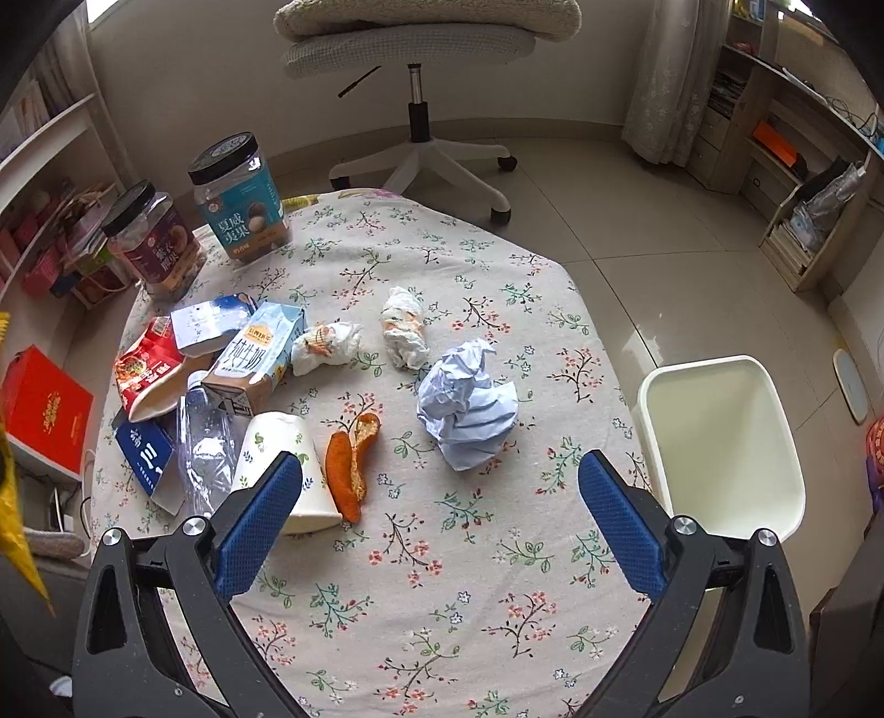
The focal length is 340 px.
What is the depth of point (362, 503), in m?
0.242
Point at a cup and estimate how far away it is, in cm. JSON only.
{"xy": [274, 432], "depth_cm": 22.1}
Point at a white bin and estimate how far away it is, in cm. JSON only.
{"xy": [713, 427], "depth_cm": 35.1}
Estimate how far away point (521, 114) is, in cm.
106.0
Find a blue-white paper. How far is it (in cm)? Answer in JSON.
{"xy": [458, 380], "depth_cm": 19.5}
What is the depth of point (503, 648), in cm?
17.8
